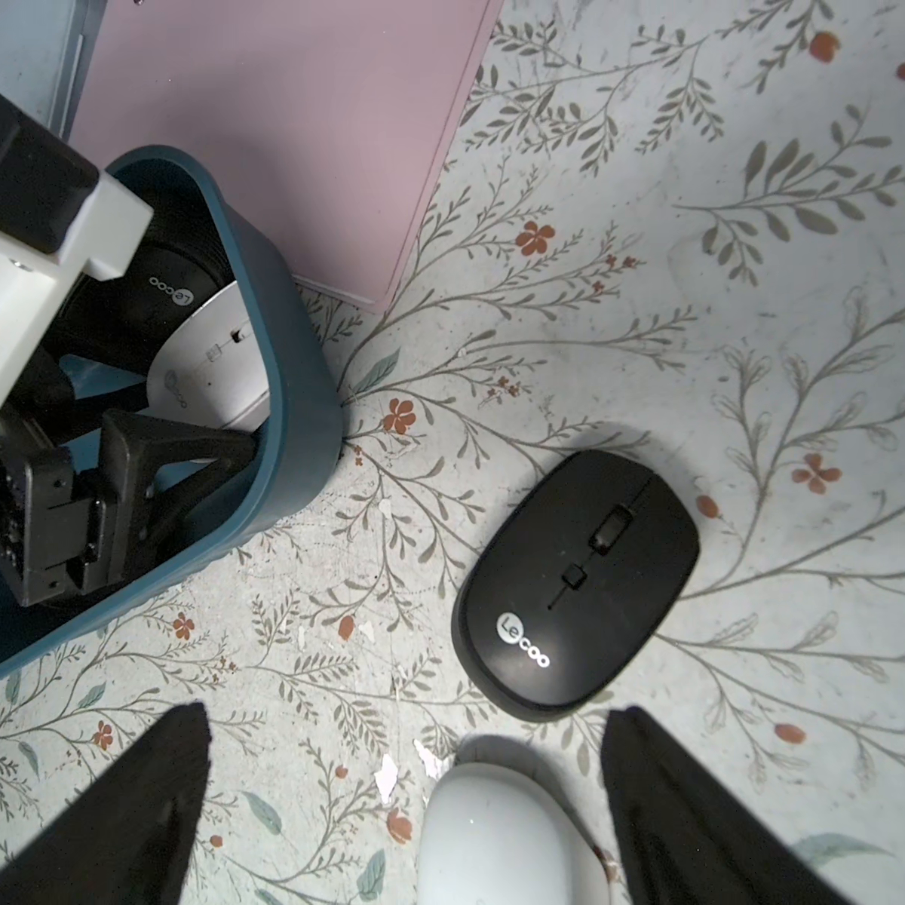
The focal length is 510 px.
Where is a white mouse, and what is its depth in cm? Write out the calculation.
Position in the image: (504, 850)
Edge pixels: (422, 834), (580, 834)
Span in pixels = 580 - 422 = 158 px
True span ≈ 5.8 cm
Distance = focal length · true span / span in pixels = 510 · 5.8 / 158 = 18.7 cm
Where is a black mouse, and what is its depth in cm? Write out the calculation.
Position in the image: (580, 573)
Edge pixels: (484, 694), (659, 478)
Span in pixels = √((659 - 484)² + (694 - 478)²) = 278 px
True span ≈ 9.3 cm
Distance = focal length · true span / span in pixels = 510 · 9.3 / 278 = 17.1 cm
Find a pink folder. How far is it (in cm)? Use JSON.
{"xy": [308, 96], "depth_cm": 25.4}
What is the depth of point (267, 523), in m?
0.213
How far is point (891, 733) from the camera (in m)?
0.156
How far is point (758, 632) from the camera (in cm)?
17.1
